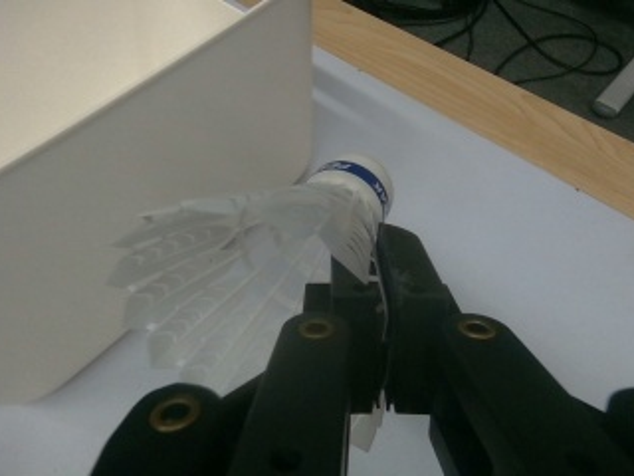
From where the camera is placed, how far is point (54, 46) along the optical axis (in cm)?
29.4

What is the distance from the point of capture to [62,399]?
0.240m

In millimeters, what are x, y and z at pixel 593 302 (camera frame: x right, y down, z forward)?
(171, 40, 260)

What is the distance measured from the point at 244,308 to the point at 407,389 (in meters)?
0.093

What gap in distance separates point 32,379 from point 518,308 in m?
0.268

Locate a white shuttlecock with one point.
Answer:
[256, 248]

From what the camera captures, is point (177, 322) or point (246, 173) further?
point (246, 173)

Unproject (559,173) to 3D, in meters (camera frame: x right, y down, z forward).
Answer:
(0.194, -0.052, 0.338)

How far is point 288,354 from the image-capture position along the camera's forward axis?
0.067 metres

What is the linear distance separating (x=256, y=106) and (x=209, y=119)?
0.030 m

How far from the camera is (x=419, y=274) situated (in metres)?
0.086

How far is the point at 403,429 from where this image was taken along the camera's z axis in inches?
8.94

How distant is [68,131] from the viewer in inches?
5.55

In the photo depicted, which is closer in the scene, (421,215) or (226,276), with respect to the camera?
(226,276)

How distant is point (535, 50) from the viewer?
1.355 meters

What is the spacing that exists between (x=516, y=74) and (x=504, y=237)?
4.051 ft

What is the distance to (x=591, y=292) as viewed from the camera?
0.864ft
